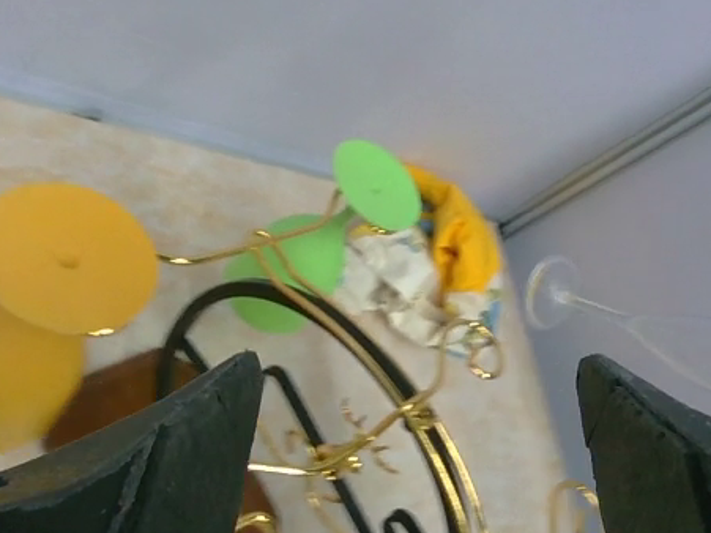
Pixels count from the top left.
**From this vantage point, how far off is point x=426, y=458?
A: 59.1in
B: 12.3in
C: 26.9in**
B

**Is point x=409, y=212 at a shallower depth than point x=323, y=11?
A: No
B: Yes**
B

**Point x=522, y=180 or point x=141, y=134, which one's closer?
A: point x=522, y=180
B: point x=141, y=134**
B

